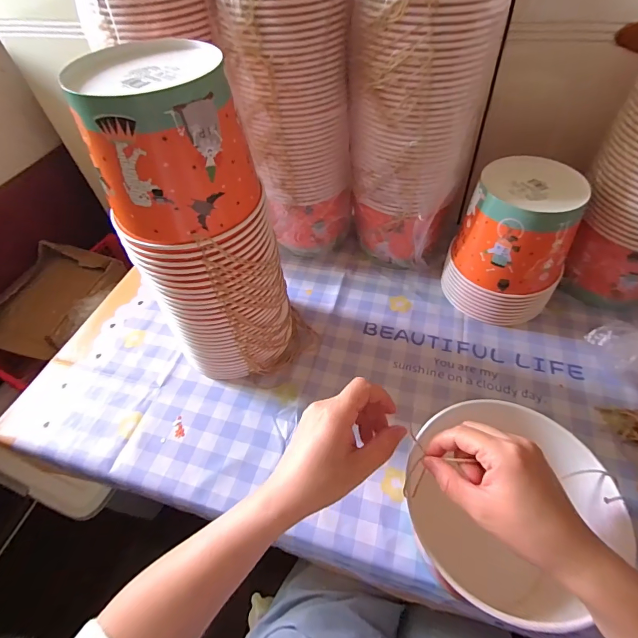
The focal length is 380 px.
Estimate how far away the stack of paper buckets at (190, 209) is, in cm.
44.6
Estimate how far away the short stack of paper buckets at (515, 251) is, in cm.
56.1
